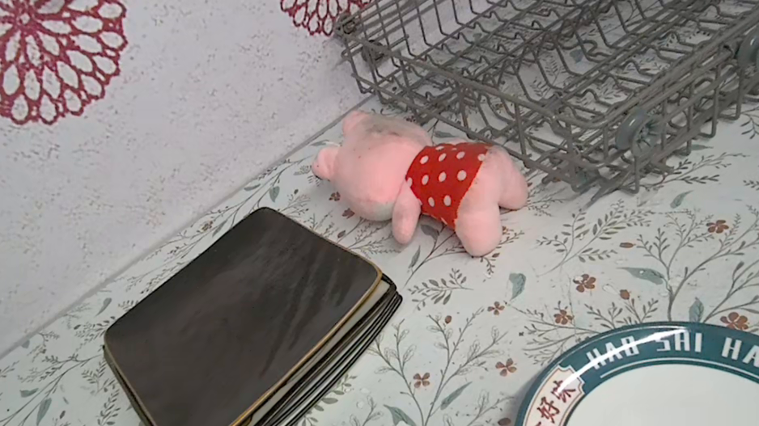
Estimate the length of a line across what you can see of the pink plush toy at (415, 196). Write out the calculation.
Physical size ≈ 9.3 cm
Edge pixels: (402, 244), (431, 141)
Size in the image = √((431 - 402)² + (244 - 141)²) = 107 px
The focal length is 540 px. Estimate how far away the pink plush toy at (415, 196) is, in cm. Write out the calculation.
Distance = focal length · physical size / size in the image = 540 · 9.3 / 107 = 46.9 cm
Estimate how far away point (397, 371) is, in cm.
43.1
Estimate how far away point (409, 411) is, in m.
0.403
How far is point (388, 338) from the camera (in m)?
0.459
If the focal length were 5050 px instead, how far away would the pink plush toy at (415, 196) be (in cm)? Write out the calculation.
Distance = focal length · physical size / size in the image = 5050 · 9.3 / 107 = 438.9 cm
